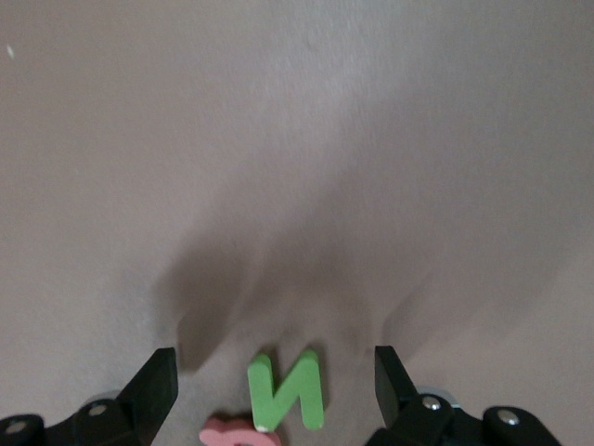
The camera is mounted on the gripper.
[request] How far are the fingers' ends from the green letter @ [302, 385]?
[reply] 0.021 meters.
